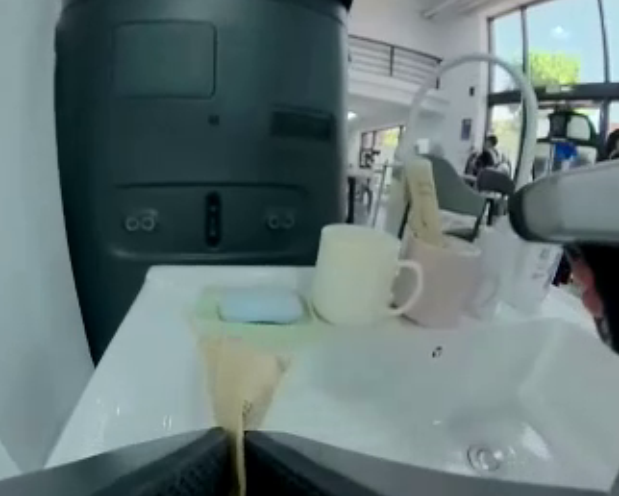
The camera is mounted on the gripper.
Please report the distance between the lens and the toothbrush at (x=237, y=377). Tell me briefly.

10.2 cm, roughly.

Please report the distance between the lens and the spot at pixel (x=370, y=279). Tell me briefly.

29.6 cm, roughly.

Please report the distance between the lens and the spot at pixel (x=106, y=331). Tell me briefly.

41.4 cm, roughly.

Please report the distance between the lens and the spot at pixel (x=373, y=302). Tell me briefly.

30.6 cm, roughly.

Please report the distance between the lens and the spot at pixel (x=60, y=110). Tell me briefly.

32.5 cm, roughly.

